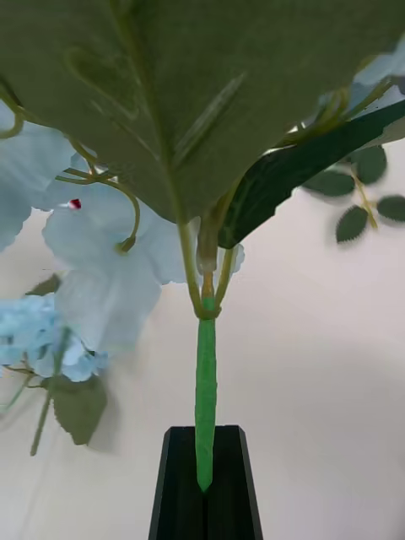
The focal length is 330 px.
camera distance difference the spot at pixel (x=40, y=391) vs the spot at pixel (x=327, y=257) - 67mm
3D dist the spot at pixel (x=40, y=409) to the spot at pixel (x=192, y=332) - 224mm
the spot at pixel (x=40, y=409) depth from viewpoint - 418mm
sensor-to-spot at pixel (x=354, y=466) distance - 327mm
